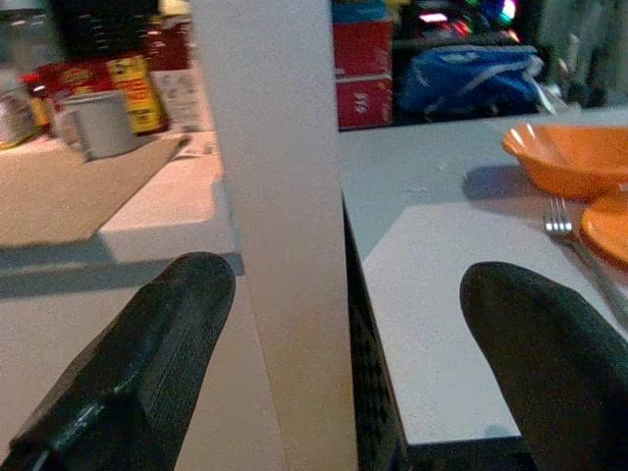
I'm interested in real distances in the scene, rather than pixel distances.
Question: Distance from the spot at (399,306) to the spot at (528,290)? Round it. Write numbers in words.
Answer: Eleven inches.

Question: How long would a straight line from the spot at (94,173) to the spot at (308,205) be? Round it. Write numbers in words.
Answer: Thirteen inches.

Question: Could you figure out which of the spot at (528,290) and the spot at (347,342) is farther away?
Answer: The spot at (347,342).

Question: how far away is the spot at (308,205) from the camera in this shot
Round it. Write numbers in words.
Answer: Thirteen inches.

